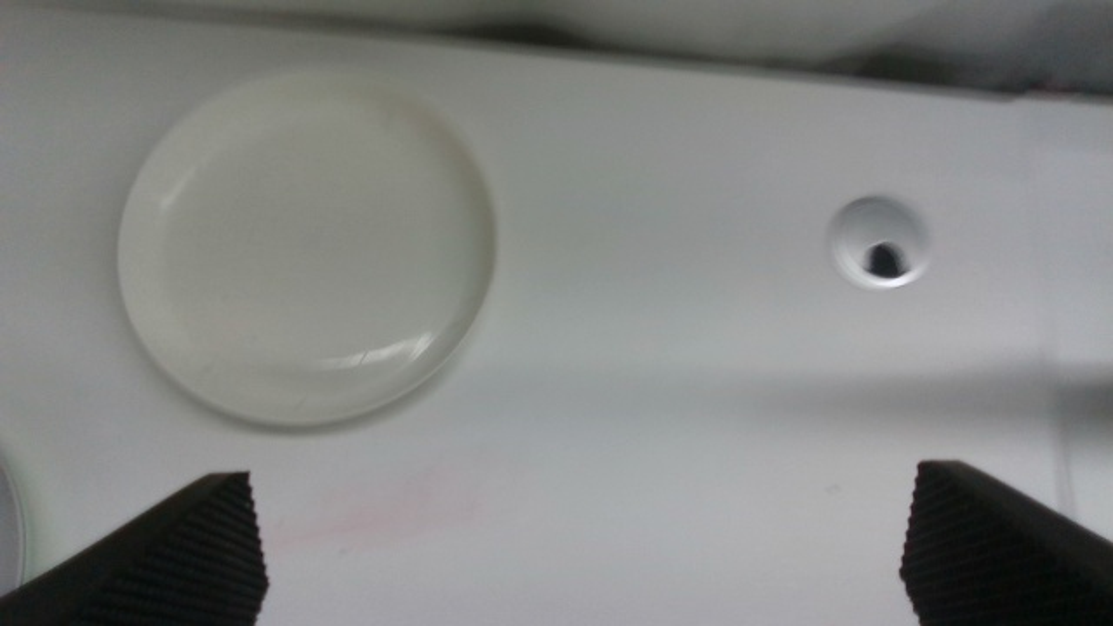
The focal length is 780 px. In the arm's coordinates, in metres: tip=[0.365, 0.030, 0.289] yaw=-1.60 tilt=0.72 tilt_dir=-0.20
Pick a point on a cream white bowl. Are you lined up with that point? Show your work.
Cream white bowl: at (310, 244)
Spot straight below the gripper: (483, 587)
Gap right in the picture ≈ -0.097 m
Gap up in the picture ≈ 0.171 m
Picture right, in the arm's axes = (cos(yaw), sin(yaw)) = (cos(-1.60), sin(-1.60)) = (-0.029, -1.000)
Picture up, in the arm's axes = (-sin(yaw), cos(yaw)) = (1.000, -0.029)
Move = gap right * picture right + gap up * picture up = -0.097 * (-0.029, -1.000) + 0.171 * (1.000, -0.029) = (0.174, 0.092) m
New position = tip + move = (0.365, 0.030) + (0.174, 0.092) = (0.539, 0.122) m
Length of the move = sqrt(0.174^2 + 0.092^2) = 0.197 m
Lined up (within 0.02 m)? 0.197 >= 0.02, so no
